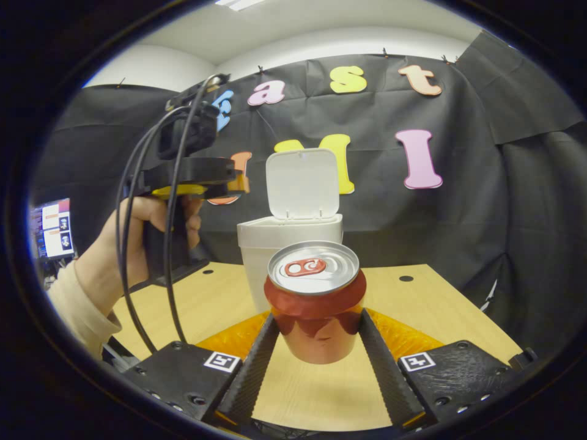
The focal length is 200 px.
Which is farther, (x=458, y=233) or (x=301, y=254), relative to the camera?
(x=458, y=233)

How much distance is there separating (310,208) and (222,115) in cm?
96.8

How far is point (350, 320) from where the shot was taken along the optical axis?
0.328ft

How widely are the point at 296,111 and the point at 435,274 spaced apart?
102.3cm

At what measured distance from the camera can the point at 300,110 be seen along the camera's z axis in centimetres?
82.8

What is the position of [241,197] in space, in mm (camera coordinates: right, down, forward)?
(-258, -127, 938)

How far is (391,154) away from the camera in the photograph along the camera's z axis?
0.685 m

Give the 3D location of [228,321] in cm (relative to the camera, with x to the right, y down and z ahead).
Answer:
(-18.3, 29.6, 43.2)

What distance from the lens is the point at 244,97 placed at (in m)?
0.926

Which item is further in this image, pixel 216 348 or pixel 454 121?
pixel 454 121

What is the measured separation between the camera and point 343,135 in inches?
29.99

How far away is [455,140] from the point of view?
0.546m

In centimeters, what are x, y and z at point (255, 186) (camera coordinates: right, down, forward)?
(-18.2, -17.9, 91.7)

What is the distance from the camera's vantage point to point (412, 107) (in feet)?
2.021

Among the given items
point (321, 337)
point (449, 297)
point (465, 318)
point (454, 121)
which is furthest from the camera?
point (454, 121)

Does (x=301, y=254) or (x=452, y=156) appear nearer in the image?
(x=301, y=254)

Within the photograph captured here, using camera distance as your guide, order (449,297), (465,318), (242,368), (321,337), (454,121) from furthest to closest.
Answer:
1. (454,121)
2. (449,297)
3. (465,318)
4. (321,337)
5. (242,368)

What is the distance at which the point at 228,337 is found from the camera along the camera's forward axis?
3.63 inches

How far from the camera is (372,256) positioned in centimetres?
75.1

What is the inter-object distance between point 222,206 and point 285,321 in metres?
0.947

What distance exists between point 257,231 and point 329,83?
953 millimetres

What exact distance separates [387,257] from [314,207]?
18.23 inches

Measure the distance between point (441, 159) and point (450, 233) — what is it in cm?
35.1
